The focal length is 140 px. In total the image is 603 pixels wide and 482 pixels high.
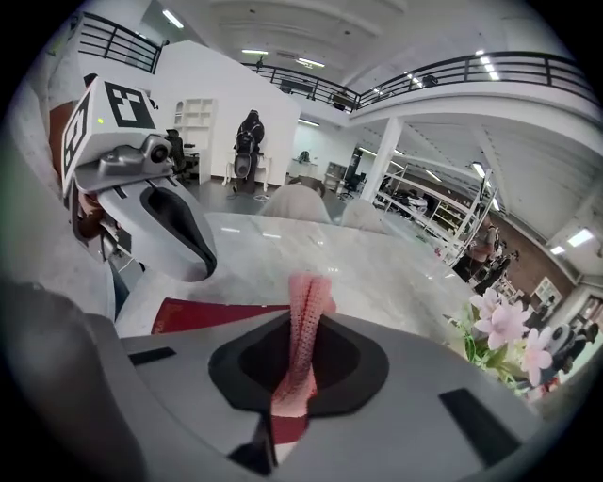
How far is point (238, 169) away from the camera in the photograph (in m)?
2.412

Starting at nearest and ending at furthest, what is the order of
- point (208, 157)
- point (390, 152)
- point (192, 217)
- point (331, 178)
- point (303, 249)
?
point (192, 217) → point (303, 249) → point (390, 152) → point (208, 157) → point (331, 178)

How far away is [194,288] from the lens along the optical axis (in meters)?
0.203

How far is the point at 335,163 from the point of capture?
4.900 m

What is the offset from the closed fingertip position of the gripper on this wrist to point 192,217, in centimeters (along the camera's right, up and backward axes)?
(-9.8, 7.3, -0.7)

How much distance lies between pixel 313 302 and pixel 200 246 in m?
0.099

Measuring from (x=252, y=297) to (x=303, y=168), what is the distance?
5.460 meters

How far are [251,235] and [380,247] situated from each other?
1.540 feet

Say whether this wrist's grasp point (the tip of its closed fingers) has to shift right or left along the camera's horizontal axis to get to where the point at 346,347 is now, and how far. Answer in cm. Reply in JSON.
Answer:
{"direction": "right", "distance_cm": 2.8}

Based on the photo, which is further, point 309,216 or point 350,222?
point 350,222

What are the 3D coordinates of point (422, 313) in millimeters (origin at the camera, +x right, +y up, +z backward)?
(302, -188, -276)

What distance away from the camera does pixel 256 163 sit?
2.553 meters

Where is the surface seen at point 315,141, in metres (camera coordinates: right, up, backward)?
(0.394, 3.476, -4.465)

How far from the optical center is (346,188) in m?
5.221

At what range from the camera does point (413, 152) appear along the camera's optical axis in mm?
3557

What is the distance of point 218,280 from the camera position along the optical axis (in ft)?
0.765

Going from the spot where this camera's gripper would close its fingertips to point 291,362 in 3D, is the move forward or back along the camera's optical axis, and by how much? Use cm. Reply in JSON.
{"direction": "back", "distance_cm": 2.8}

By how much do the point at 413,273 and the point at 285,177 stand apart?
11.423ft

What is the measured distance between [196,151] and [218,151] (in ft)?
1.655

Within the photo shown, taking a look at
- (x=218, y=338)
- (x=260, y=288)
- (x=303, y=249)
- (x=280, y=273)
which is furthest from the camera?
(x=303, y=249)

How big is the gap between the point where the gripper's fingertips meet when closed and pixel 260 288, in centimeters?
16.3

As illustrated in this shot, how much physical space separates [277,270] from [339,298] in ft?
0.463

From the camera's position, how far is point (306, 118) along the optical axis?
13.028 ft

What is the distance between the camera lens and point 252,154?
2.407 meters

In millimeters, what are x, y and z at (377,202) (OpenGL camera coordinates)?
(1911, 954, -3414)

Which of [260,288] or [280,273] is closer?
[260,288]

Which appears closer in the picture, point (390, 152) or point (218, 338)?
point (218, 338)
